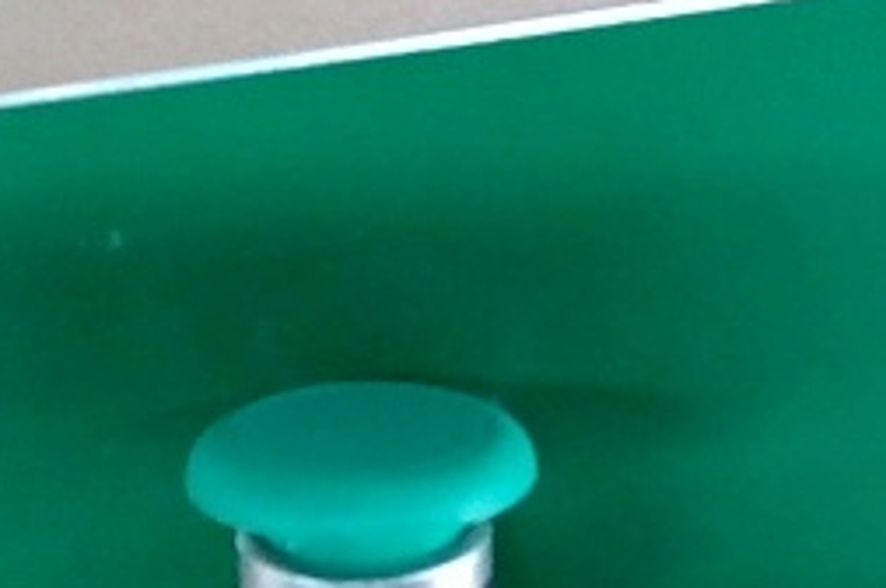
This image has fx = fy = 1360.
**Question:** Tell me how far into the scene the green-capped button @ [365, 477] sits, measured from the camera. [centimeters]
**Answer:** around 15.2 centimeters

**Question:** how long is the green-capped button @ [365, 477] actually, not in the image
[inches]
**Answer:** around 1.6 inches

